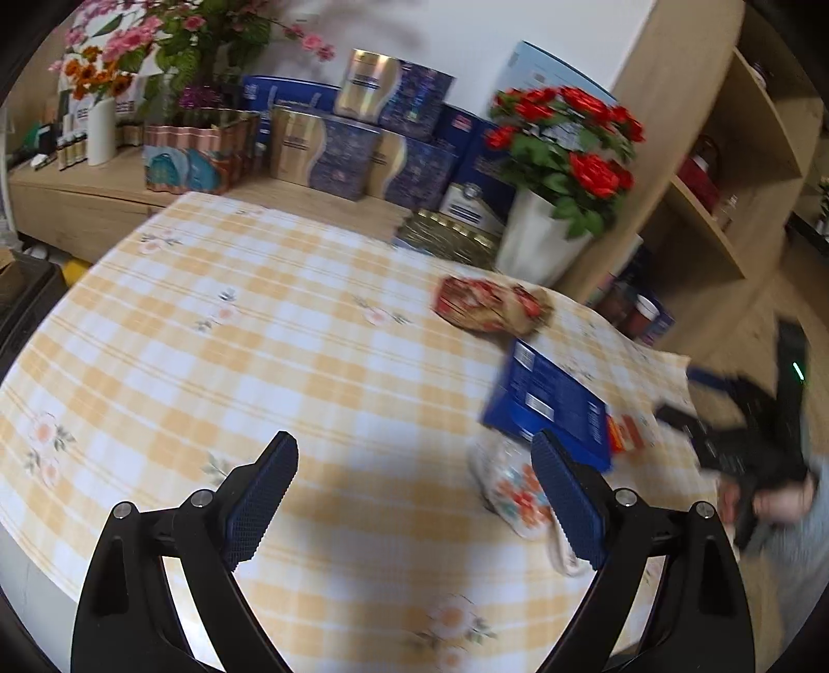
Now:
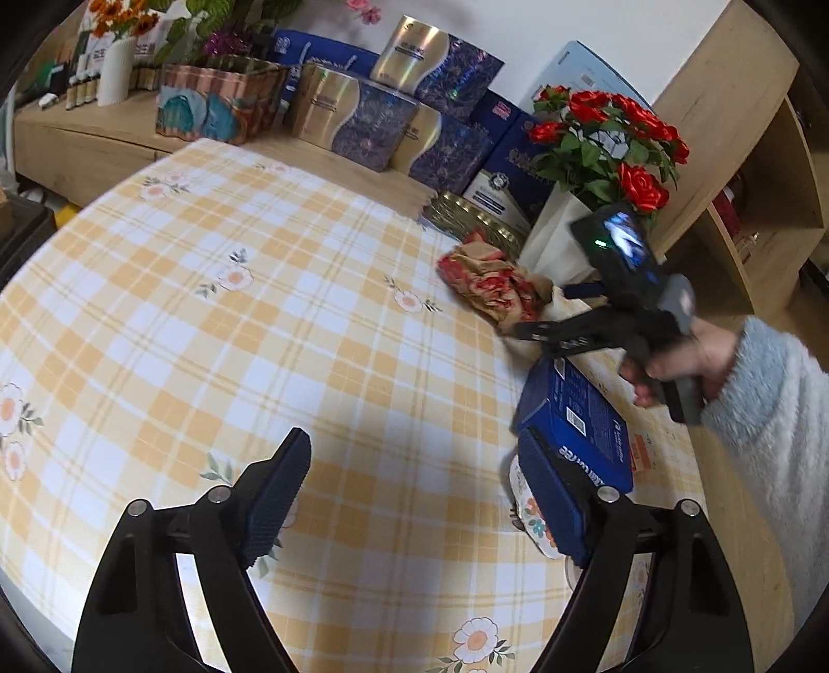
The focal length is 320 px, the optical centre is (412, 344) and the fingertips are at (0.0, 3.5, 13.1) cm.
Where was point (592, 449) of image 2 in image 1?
[561, 432]
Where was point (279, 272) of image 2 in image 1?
[262, 305]
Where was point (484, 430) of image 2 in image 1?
[451, 423]
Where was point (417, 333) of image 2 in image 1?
[387, 344]
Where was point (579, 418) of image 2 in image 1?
[545, 404]
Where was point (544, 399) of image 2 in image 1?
[504, 389]
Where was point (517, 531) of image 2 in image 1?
[488, 513]
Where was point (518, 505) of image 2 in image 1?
[486, 488]
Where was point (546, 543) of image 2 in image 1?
[521, 525]
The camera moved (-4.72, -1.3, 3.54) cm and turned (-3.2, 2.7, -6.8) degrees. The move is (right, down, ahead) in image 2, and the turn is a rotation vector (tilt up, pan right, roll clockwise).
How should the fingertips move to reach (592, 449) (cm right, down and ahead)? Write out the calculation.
Match in image 1: (561, 432)
Lens distortion: too large to triangulate
Depth by eye ~ 24.2 cm
Right of the camera ~ 16.1 cm
Down from the camera ~ 9.4 cm
Offset = (right, down, depth) - fingertips = (16.1, 9.4, 24.2) - (0.0, 3.5, 13.1) = (16.1, 5.9, 11.1) cm
Between the fingers? no
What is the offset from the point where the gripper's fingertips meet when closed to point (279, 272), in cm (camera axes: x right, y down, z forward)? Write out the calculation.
Match in image 1: (262, 305)
Lens distortion: too large to triangulate
Depth by eye ~ 26.2 cm
Right of the camera ~ -11.8 cm
Down from the camera ~ -6.4 cm
Offset = (right, down, depth) - fingertips = (-11.8, -6.4, 26.2) - (0.0, 3.5, 13.1) = (-11.8, -9.9, 13.1) cm
Between the fingers? no
